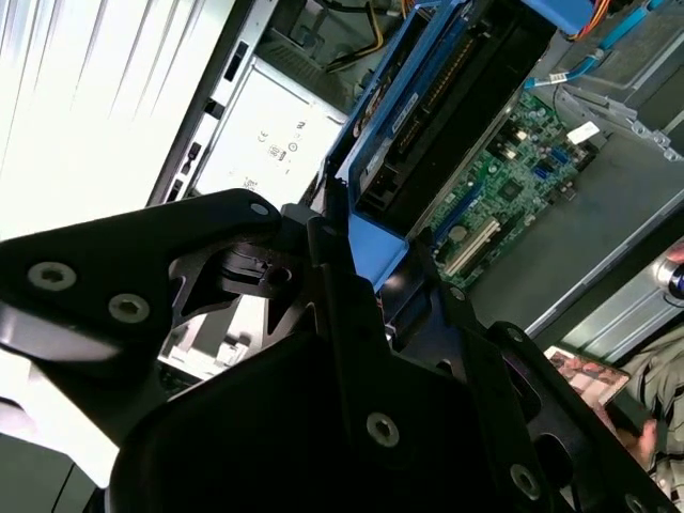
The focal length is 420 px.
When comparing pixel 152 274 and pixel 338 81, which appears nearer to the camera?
pixel 152 274

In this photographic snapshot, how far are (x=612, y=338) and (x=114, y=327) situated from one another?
68.8 cm

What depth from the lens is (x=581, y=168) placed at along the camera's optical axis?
17.86 inches

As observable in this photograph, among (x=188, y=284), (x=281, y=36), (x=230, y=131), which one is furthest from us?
(x=230, y=131)

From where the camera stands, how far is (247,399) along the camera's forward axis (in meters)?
0.07

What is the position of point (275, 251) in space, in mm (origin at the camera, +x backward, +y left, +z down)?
(-106, 16, -1)

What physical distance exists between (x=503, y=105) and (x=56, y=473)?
1.42 metres

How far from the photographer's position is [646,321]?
578 millimetres

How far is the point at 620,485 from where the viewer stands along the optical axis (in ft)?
0.28

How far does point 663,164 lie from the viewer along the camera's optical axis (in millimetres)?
359

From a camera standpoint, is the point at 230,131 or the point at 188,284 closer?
the point at 188,284

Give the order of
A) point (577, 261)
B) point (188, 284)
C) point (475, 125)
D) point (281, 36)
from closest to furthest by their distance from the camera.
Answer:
1. point (188, 284)
2. point (475, 125)
3. point (281, 36)
4. point (577, 261)

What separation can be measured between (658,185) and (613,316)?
0.969ft

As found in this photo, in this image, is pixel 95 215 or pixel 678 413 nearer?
pixel 95 215

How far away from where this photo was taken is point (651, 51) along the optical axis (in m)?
0.30

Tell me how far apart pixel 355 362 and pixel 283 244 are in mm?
45

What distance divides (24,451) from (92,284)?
55.59 inches

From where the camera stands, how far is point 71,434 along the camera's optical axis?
65 mm

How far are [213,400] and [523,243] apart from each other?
0.48 meters

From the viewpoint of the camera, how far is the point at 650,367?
81.1cm

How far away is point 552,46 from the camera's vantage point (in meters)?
0.40

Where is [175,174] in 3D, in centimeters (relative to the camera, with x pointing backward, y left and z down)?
(-31.8, 12.4, -6.0)

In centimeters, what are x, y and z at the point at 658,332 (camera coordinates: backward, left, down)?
(-79.1, -60.3, 14.9)
